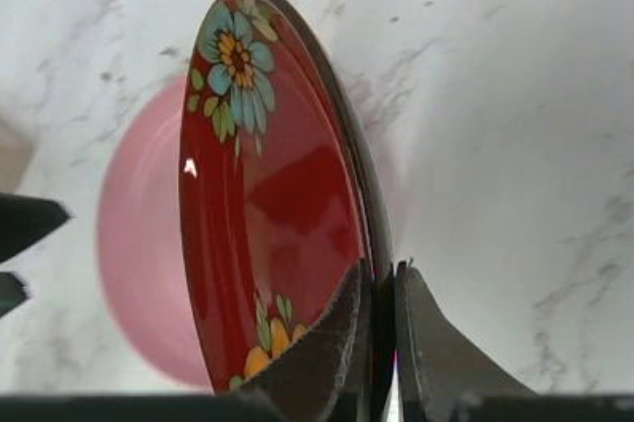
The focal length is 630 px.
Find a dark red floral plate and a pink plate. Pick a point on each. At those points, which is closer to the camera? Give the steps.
Dark red floral plate: at (281, 201), depth ≈ 19.7 cm
Pink plate: at (139, 220), depth ≈ 41.9 cm
Comparison: 19.7 < 41.9
Answer: dark red floral plate
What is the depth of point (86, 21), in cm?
47.8
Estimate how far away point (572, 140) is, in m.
0.322
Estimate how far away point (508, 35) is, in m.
0.342
